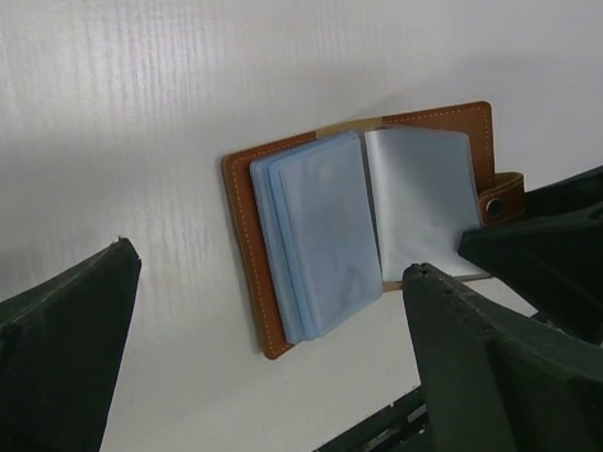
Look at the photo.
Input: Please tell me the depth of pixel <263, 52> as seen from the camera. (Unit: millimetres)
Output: I'd estimate 230 mm.
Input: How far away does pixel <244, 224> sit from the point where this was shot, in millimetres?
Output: About 228 mm.
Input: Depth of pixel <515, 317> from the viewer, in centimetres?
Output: I'd say 10.0 cm.
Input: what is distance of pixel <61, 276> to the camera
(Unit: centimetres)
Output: The depth is 12.4 cm.
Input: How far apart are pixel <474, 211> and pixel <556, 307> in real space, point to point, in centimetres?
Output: 6.1 cm or so.
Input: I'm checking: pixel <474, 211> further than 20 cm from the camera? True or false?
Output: true
